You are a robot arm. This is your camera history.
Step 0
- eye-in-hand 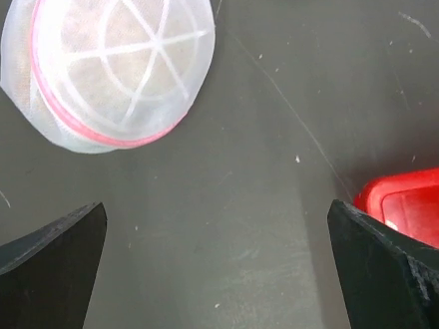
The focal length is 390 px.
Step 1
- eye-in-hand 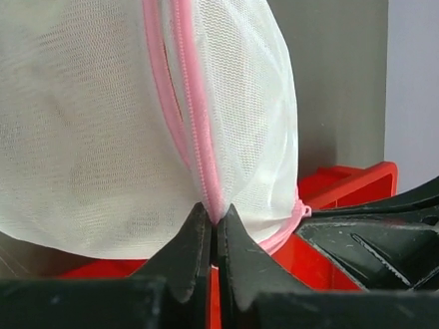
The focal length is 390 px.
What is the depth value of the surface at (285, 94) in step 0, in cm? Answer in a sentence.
The surface at (285, 94) in step 0 lies at roughly 38.2 centimetres from the camera.

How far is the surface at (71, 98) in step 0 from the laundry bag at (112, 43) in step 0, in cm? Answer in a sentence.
From the surface at (71, 98) in step 0 to the laundry bag at (112, 43) in step 0 it is 4.9 centimetres.

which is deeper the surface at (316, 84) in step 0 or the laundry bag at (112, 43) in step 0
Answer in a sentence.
When the surface at (316, 84) in step 0 and the laundry bag at (112, 43) in step 0 are compared by camera distance, the farther is the surface at (316, 84) in step 0.

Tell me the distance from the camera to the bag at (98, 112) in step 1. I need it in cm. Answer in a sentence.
Measured from the camera, the bag at (98, 112) in step 1 is 15.0 centimetres away.

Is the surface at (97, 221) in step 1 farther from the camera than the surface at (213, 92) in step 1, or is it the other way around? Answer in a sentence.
Between the surface at (97, 221) in step 1 and the surface at (213, 92) in step 1, the more distant from the lens is the surface at (97, 221) in step 1.

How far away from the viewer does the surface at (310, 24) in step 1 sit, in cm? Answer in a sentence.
The distance from the camera to the surface at (310, 24) in step 1 is 44.3 centimetres.

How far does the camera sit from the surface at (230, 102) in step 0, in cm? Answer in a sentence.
Along the camera's viewing axis, the surface at (230, 102) in step 0 is 38.1 centimetres out.

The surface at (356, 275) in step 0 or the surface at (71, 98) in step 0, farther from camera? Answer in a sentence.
Out of the surface at (356, 275) in step 0 and the surface at (71, 98) in step 0, the one further from the camera is the surface at (71, 98) in step 0.

